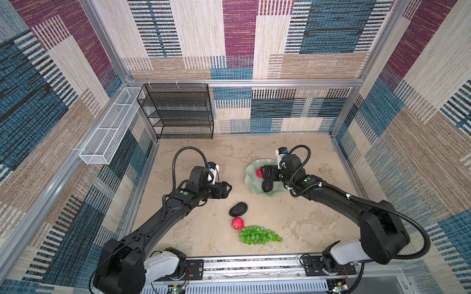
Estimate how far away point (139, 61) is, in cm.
88.4
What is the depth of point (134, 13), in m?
0.73
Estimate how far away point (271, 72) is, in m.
0.95
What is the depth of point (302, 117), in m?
1.19
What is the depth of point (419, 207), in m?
0.69
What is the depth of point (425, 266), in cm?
67.3
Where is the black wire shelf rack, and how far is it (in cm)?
(174, 111), 112.2 cm
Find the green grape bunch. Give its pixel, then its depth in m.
(249, 235), 0.802 m
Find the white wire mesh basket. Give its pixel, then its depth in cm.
(101, 149), 71.4 cm
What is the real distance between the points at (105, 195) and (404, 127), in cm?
126.2
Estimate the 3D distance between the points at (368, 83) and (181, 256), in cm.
114.7
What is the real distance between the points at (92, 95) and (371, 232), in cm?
103.4
